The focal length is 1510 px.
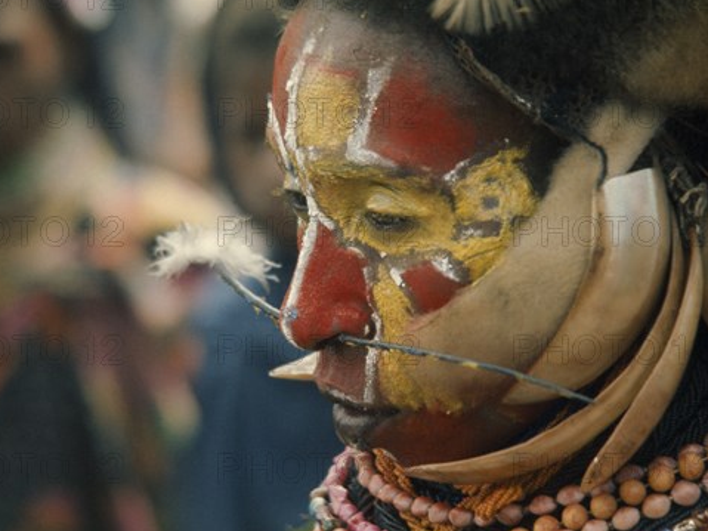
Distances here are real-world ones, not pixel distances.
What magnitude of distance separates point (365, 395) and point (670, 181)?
1.48ft

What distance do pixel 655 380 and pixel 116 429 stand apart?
1.89 metres

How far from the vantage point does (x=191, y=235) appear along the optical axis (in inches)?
88.7

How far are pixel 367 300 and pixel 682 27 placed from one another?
49cm

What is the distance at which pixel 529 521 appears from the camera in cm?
188

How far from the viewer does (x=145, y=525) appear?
337 cm

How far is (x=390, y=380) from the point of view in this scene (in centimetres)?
184

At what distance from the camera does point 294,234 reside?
3108 millimetres

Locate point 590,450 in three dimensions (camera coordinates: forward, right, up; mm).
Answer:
(1845, 289, -226)

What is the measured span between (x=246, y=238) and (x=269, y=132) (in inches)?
29.6

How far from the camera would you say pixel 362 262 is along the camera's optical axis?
1826mm

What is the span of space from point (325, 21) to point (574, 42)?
32cm

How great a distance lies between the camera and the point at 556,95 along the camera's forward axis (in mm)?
1723

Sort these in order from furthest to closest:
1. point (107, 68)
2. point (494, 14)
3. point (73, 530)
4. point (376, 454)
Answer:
1. point (107, 68)
2. point (73, 530)
3. point (376, 454)
4. point (494, 14)

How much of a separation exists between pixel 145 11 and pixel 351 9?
3.16 metres

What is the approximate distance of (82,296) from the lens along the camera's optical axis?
11.2ft

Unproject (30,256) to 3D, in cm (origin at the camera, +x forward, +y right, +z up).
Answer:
(346, -74, 2)

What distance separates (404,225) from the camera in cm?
180

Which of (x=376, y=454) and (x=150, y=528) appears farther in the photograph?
(x=150, y=528)

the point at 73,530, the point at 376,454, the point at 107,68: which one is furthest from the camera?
the point at 107,68

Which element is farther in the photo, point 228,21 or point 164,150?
point 164,150

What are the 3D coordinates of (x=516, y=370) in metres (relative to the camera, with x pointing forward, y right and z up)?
(1.79, 0.19, -0.12)
